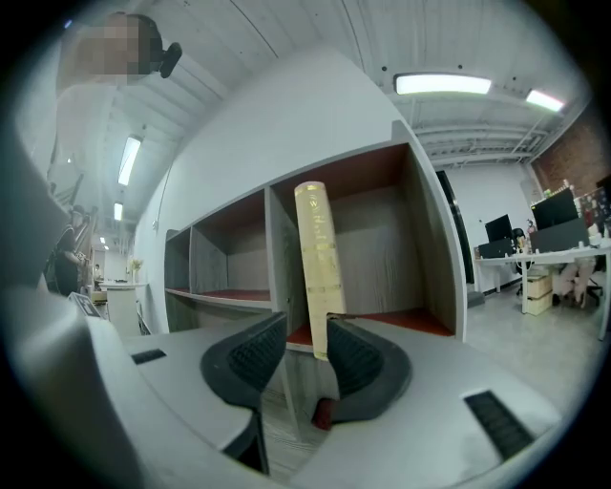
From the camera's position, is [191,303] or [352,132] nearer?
[352,132]

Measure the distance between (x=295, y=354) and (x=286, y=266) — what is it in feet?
0.555

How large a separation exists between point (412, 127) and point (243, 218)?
2.603 meters

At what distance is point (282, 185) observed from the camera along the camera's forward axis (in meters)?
0.264

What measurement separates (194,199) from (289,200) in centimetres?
73.4

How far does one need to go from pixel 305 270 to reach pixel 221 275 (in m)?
0.405

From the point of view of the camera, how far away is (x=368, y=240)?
295 mm

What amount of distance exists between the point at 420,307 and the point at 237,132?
1014 mm

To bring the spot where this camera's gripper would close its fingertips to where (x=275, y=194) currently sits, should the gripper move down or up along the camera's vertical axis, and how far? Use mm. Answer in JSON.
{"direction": "up", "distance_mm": 146}

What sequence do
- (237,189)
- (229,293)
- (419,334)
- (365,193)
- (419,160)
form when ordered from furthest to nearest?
(237,189) → (229,293) → (365,193) → (419,160) → (419,334)

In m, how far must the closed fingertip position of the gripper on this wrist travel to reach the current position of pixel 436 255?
0.210

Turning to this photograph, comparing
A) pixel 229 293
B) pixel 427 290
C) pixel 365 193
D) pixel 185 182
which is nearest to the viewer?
pixel 427 290

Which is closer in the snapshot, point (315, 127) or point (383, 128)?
point (383, 128)

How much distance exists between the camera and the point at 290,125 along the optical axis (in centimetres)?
45.8

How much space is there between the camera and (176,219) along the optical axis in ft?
2.615

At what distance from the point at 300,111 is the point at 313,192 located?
52.0 centimetres

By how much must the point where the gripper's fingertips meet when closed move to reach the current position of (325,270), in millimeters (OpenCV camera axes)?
(30, -18, 63)

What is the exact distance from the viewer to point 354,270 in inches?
11.76

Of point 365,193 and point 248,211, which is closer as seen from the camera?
point 365,193

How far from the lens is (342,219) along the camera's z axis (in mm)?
325

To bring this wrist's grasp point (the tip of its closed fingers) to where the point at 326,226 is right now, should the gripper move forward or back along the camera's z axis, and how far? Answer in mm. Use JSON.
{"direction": "forward", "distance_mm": 71}

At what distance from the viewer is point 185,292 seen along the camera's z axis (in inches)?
14.28

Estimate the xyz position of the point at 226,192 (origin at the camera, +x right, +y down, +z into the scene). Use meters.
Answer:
(-0.335, -0.207, 0.547)

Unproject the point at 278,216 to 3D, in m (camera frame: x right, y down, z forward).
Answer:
(-0.053, -0.048, 0.271)

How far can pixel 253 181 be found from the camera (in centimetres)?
48.4

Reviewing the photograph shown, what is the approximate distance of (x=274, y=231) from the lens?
0.823 feet

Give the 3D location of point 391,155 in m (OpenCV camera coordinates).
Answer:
(0.142, -0.143, 0.197)
